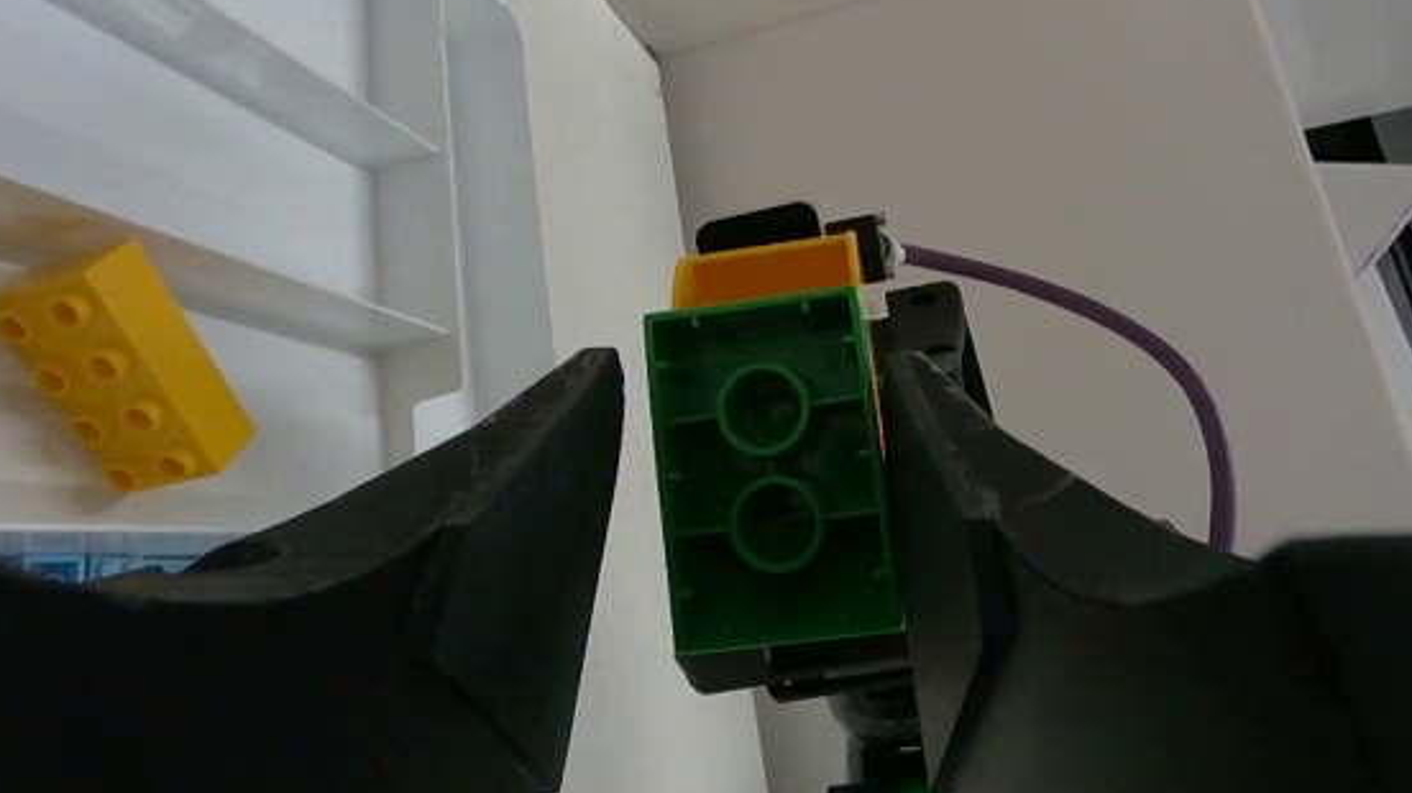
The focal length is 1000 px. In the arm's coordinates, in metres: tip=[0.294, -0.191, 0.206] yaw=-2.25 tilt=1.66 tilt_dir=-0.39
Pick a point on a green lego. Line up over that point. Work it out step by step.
Green lego: at (760, 384)
Where the gripper would land: (764, 368)
Gap right in the picture ≈ 0.000 m
Gap up in the picture ≈ -0.004 m
Picture right, in the arm's axes = (cos(yaw), sin(yaw)) = (cos(-2.25), sin(-2.25)) = (-0.628, -0.778)
Picture up, in the arm's axes = (-sin(yaw), cos(yaw)) = (0.778, -0.628)
Move = gap right × picture right + gap up × picture up = 0.000 × (-0.628, -0.778) + (-0.004) × (0.778, -0.628) = (-0.003, 0.003) m
Goal = tip + move = (0.294, -0.191) + (-0.003, 0.003) = (0.291, -0.188) m
Distance to move = √((-0.003)² + 0.003²) = 0.004 m
Lined up to begin with (within 0.02 m)? 0.004 < 0.02, so yes
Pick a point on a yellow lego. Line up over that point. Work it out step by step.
Yellow lego: at (101, 333)
Where the gripper would land: (764, 368)
Gap right in the picture ≈ 0.000 m
Gap up in the picture ≈ 0.077 m
Picture right, in the arm's axes = (cos(yaw), sin(yaw)) = (cos(-2.25), sin(-2.25)) = (-0.628, -0.778)
Picture up, in the arm's axes = (-sin(yaw), cos(yaw)) = (0.778, -0.628)
Move = gap right × picture right + gap up × picture up = 0.000 × (-0.628, -0.778) + 0.077 × (0.778, -0.628) = (0.060, -0.048) m
Goal = tip + move = (0.294, -0.191) + (0.060, -0.048) = (0.354, -0.239) m
Distance to move = √(0.060² + (-0.048)²) = 0.077 m
Lined up to begin with (within 0.02 m)? 0.077 ≥ 0.02, so no
